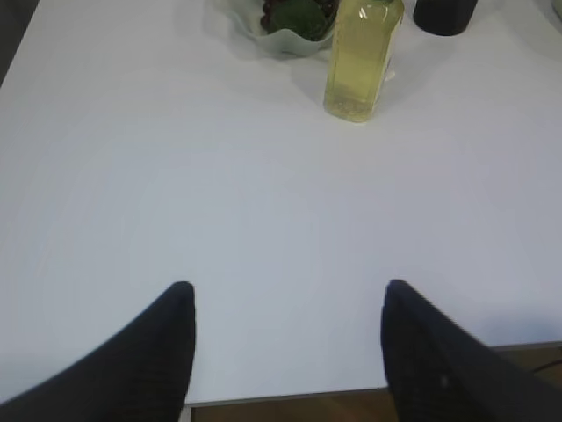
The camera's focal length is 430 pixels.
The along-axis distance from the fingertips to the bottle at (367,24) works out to 34.1 cm.
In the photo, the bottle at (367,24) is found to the right of the gripper.
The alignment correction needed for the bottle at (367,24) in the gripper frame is 7.7 cm to the right and 7.7 cm up.
